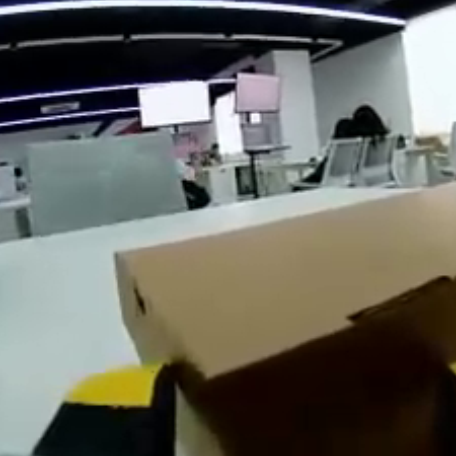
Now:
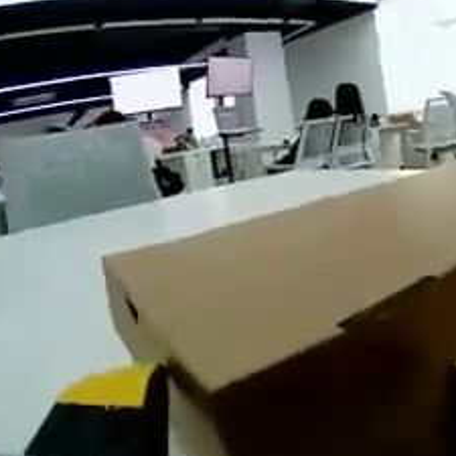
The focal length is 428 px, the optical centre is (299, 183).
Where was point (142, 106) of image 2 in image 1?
[170, 119]
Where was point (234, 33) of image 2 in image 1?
[262, 50]
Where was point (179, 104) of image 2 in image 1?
[206, 118]
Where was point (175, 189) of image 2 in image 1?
[200, 203]
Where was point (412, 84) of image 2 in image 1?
[438, 107]
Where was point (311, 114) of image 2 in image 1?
[338, 133]
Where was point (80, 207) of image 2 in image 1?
[104, 215]
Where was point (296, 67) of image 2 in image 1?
[324, 87]
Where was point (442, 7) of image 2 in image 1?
out of view
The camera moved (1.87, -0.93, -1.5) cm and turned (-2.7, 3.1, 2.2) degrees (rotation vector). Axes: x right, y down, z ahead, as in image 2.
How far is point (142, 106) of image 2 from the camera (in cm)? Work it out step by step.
Same point in image 1: (170, 119)
Lens distortion: too large to triangulate
Depth ~ 341.0 cm
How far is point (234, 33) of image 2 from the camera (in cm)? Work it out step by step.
Same point in image 1: (262, 50)
Lens distortion: too large to triangulate
Depth ~ 604.3 cm
